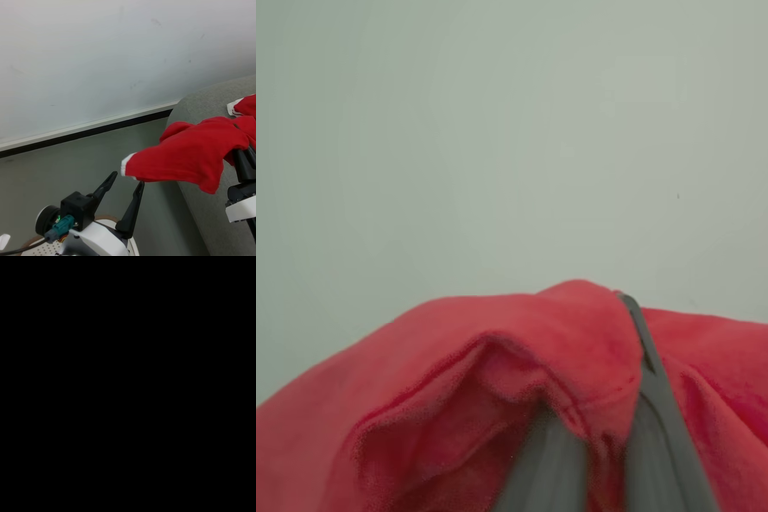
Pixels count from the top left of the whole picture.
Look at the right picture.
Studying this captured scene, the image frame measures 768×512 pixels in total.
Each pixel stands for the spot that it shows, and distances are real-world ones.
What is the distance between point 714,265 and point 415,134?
0.492 metres

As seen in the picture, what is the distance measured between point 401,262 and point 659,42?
1.679 feet

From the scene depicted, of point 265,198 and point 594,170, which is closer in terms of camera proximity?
point 594,170

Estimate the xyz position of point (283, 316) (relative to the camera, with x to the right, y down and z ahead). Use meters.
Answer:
(-0.388, 0.107, 0.823)

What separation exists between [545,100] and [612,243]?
0.227m

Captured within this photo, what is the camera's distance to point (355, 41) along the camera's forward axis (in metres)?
0.690

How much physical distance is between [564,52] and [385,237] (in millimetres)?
396

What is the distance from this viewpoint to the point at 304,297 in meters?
0.803

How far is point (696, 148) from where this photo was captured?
56.5 centimetres

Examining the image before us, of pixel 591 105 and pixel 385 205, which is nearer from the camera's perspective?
pixel 591 105

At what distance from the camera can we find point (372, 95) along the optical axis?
69.8 cm

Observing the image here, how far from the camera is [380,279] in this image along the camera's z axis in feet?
2.470

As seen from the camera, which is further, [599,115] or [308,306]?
[308,306]

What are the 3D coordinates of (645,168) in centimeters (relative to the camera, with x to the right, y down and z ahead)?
(19.1, -12.8, 59.2)

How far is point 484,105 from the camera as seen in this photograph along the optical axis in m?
0.648

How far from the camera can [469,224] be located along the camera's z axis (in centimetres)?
69.0

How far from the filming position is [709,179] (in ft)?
1.857

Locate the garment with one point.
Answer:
(452, 384)
